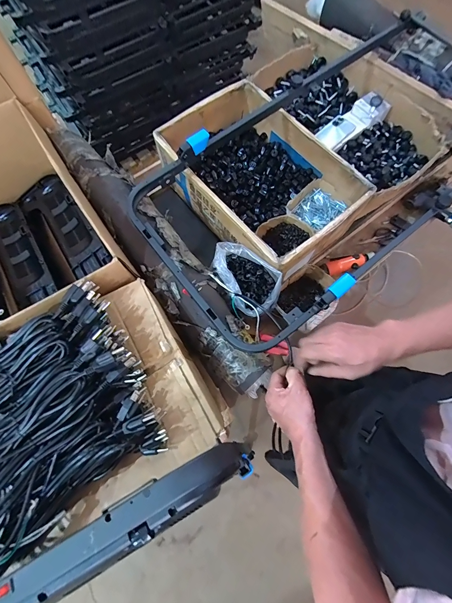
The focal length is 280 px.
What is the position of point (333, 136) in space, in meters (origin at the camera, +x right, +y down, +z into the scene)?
(0.347, -0.530, 0.911)

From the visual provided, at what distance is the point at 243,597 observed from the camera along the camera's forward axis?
1.148 meters

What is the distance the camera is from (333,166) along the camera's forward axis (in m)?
0.765

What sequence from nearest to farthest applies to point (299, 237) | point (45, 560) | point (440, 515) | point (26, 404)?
point (440, 515), point (45, 560), point (26, 404), point (299, 237)

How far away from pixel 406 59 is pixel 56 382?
1263mm

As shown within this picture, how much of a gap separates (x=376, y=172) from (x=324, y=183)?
185 mm

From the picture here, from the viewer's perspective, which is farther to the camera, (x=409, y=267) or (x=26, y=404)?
(x=409, y=267)

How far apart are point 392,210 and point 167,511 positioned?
1035 millimetres

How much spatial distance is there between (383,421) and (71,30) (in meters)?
1.629

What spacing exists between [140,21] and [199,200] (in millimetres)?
1020

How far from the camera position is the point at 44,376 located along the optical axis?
19.29 inches

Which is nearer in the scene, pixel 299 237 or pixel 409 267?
pixel 299 237

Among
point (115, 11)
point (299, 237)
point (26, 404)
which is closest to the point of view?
point (26, 404)

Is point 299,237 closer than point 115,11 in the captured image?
Yes

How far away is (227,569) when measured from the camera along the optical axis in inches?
46.33

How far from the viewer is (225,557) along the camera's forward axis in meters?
1.191

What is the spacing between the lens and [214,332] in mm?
588

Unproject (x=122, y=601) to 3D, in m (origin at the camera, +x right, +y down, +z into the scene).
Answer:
(-0.422, 1.228, 1.160)

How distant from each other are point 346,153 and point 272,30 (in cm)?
63.5

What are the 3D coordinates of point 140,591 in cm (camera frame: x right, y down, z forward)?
(-35.5, 120.1, 117.2)

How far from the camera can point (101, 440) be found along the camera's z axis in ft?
1.445

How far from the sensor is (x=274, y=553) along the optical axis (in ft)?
3.980

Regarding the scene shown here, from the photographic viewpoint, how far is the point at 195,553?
1.187 meters
